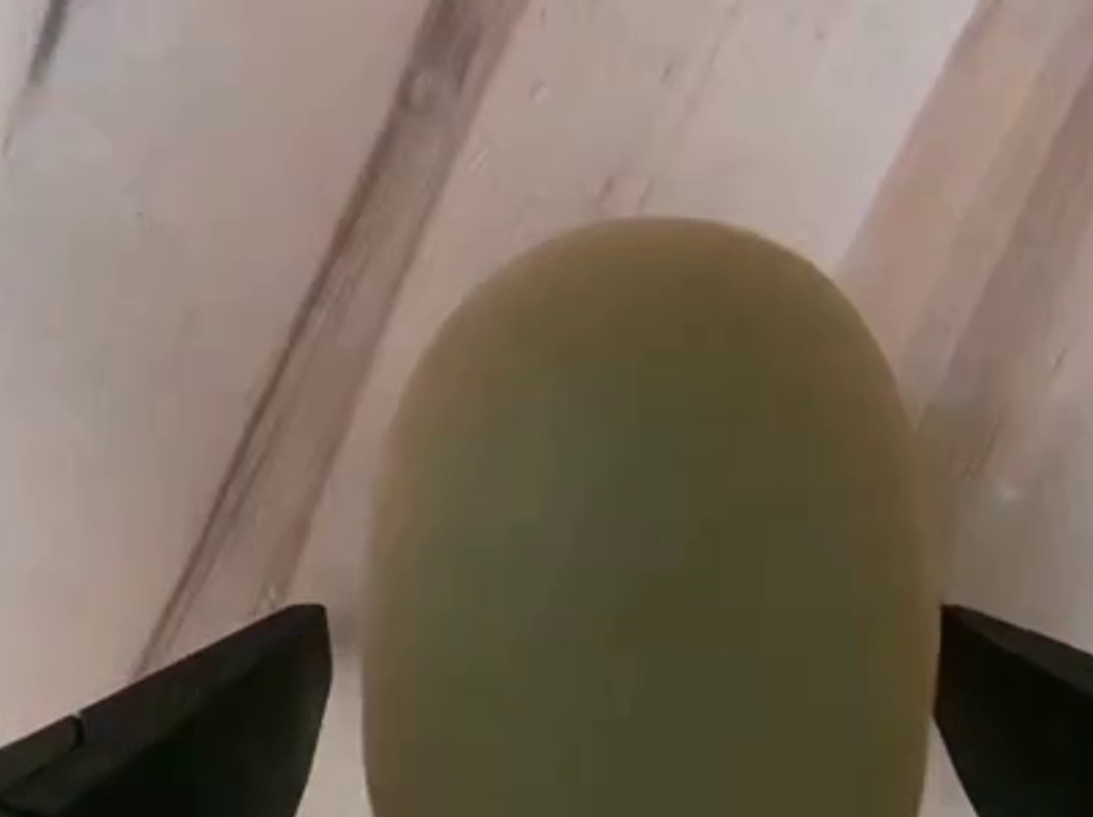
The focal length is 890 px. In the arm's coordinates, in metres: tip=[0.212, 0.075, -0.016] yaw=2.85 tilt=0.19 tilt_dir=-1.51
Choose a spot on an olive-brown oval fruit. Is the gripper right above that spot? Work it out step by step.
Olive-brown oval fruit: pixel (652, 584)
Where the gripper would land: (636, 651)
Offset right in the picture ≈ 0.001 m
Offset up in the picture ≈ 0.018 m
Picture right, in the arm's axes = (cos(yaw), sin(yaw)) = (cos(2.85), sin(2.85)) = (-0.958, 0.287)
Picture up, in the arm's axes = (-sin(yaw), cos(yaw)) = (-0.287, -0.958)
Move = offset right * picture right + offset up * picture up = 0.001 * (-0.958, 0.287) + 0.018 * (-0.287, -0.958) = (-0.006, -0.017) m
Goal = tip + move = (0.212, 0.075) + (-0.006, -0.017) = (0.206, 0.058) m
Length of the move = sqrt((-0.006)^2 + (-0.017)^2) = 0.018 m
Lined up (within 0.02 m)? 0.018 < 0.02, so yes
